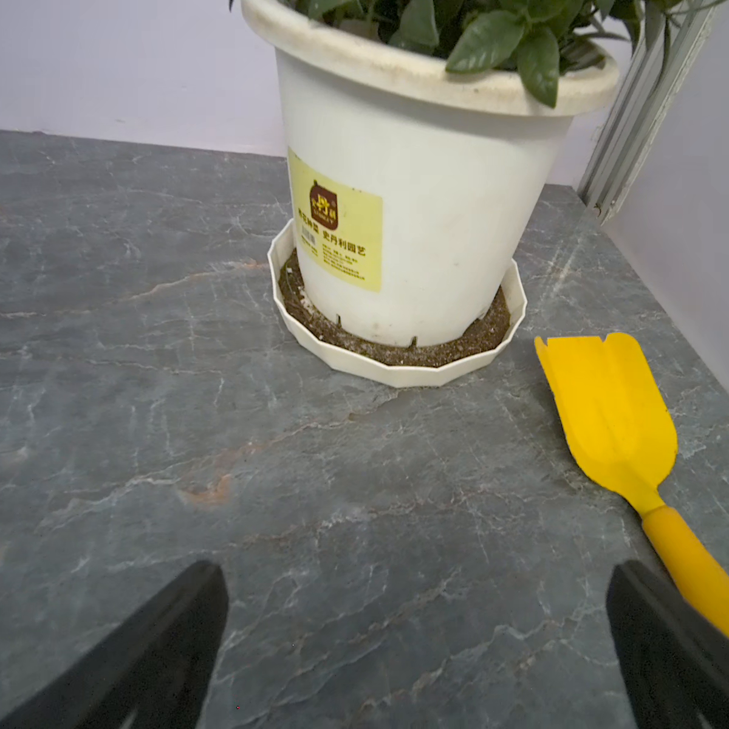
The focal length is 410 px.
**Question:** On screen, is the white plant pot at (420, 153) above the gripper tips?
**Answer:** yes

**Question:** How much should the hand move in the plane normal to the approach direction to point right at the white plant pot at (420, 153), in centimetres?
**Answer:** right: 0.2 cm, up: 8.3 cm

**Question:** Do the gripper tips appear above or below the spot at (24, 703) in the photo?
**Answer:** above

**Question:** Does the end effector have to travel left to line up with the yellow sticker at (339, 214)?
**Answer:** yes

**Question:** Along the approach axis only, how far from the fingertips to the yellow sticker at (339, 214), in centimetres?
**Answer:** roughly 13.0 cm

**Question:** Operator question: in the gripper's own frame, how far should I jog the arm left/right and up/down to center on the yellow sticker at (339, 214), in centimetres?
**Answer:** left: 3.4 cm, up: 5.9 cm

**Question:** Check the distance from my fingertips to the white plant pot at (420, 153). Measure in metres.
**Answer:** roughly 0.136 m

